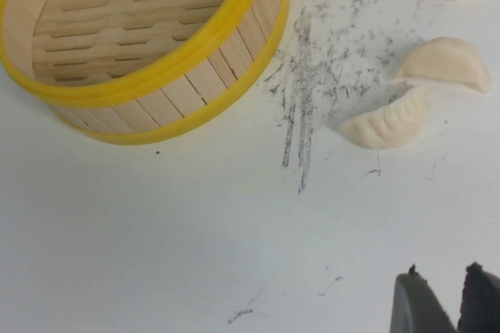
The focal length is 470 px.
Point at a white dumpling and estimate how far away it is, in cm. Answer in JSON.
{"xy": [385, 128], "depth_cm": 28.2}
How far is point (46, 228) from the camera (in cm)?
36.3
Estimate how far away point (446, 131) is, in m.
0.29
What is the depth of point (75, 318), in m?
0.32
